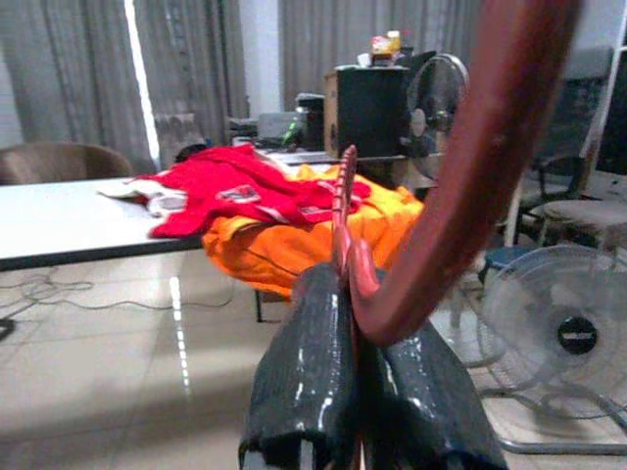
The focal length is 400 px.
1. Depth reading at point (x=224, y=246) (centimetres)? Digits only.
65.9
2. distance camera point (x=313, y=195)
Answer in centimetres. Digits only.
79.1
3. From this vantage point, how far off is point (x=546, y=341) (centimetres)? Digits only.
111.2
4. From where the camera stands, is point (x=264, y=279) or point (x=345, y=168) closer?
point (x=345, y=168)
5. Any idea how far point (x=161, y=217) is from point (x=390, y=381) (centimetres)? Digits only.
80.3
